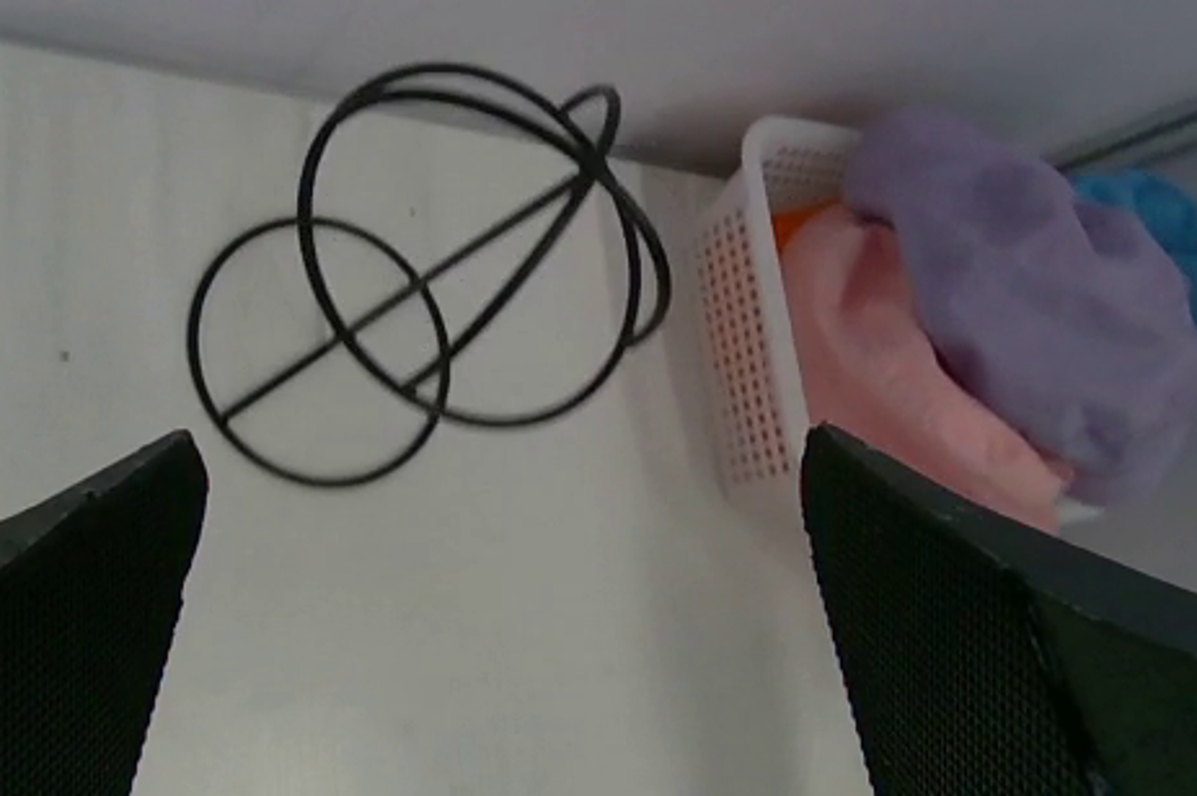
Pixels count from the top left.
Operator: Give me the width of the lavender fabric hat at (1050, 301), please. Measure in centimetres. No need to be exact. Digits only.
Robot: 12
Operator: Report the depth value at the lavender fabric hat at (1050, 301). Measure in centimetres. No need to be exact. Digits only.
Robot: 50
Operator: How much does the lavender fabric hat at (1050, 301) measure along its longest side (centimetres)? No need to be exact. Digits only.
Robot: 24
